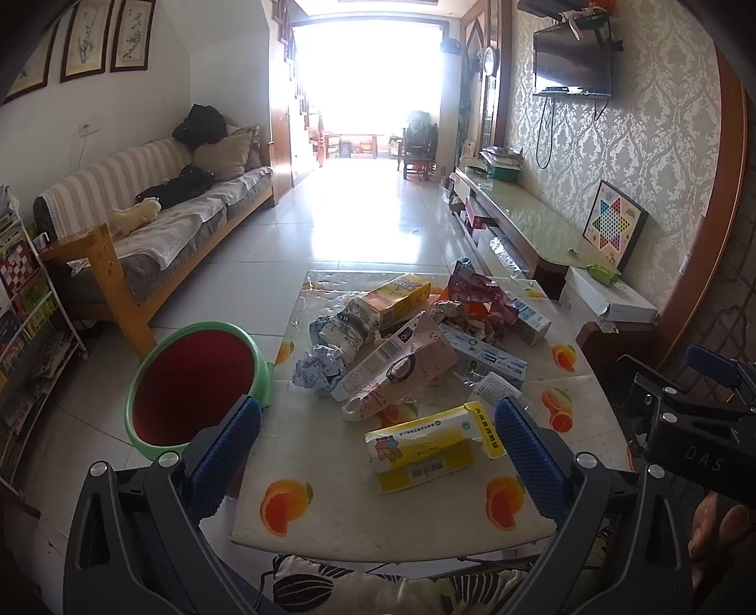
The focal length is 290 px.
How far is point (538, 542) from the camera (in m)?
0.215
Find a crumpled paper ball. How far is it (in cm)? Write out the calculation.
Location: (317, 371)
Edges: (294, 364), (345, 370)
Apparent size = √((345 − 294)² + (370 − 364)²) = 51 px
Physical size ≈ 6.6 cm
Depth = focal length × physical size / apparent size = 290 × 6.6 / 51 = 37.5 cm
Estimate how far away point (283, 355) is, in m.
0.428
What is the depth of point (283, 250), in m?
1.656
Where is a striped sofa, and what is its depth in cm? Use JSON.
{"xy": [178, 222], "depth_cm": 108.2}
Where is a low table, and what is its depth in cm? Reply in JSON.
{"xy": [331, 478], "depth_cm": 28.6}
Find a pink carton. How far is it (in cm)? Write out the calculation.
Location: (397, 371)
Edges: (344, 405), (443, 334)
Apparent size = √((443 − 344)² + (405 − 334)²) = 122 px
Physical size ≈ 15.3 cm
Depth = focal length × physical size / apparent size = 290 × 15.3 / 122 = 36.4 cm
